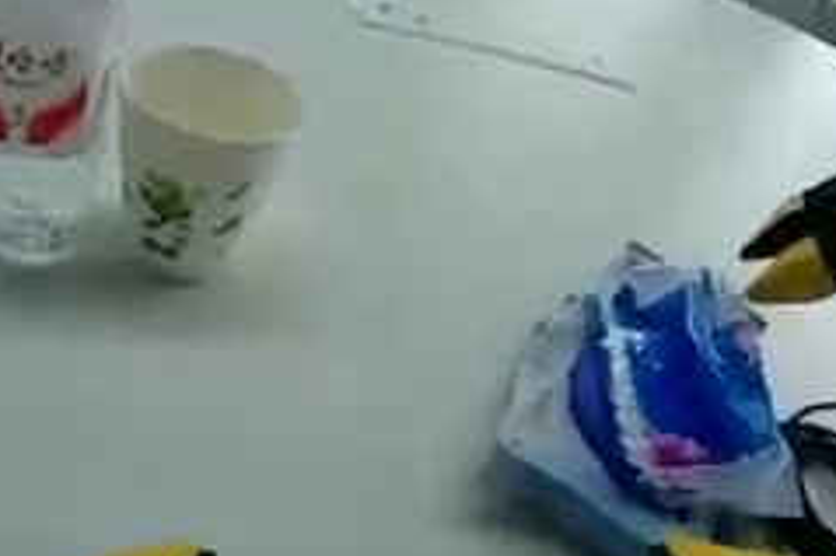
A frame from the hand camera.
How long would the paper cup be if I held it up to a ruler? Roughly is fine. Tell me briefly.
Estimated 0.09 m.

what depth is the paper cup at
Roughly is fine. Tell me briefly.
Roughly 0.26 m from the viewpoint.

